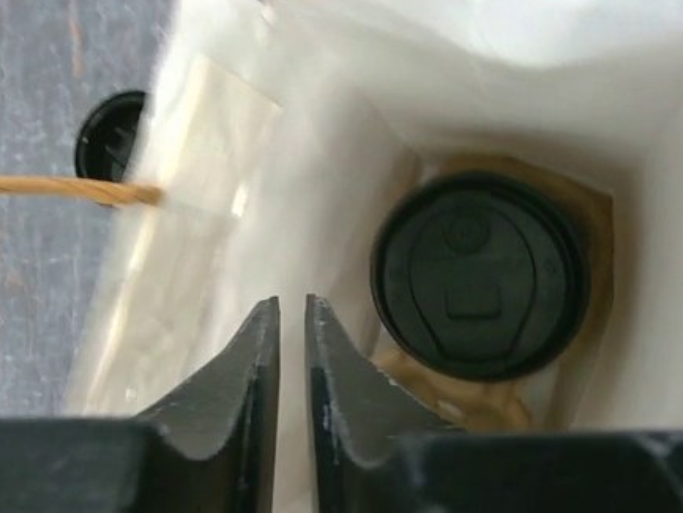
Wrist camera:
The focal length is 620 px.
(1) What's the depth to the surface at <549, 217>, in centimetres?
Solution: It's 24.5 centimetres away.
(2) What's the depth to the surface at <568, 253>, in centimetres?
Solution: It's 24.3 centimetres away.
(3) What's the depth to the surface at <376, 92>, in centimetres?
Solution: It's 22.8 centimetres away.
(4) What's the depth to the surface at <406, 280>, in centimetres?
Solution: It's 25.9 centimetres away.
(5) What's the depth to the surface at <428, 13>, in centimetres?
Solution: It's 15.3 centimetres away.
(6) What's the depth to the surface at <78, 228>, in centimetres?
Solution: It's 49.2 centimetres away.
